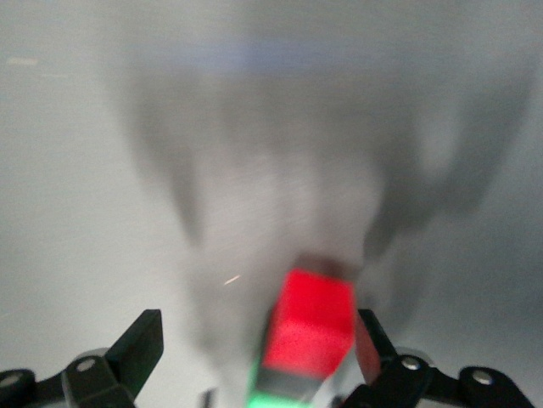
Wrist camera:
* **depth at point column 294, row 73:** 125 mm
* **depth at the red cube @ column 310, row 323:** 146 mm
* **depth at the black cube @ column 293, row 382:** 167 mm
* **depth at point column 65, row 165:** 153 mm
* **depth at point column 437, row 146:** 136 mm
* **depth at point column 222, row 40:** 121 mm
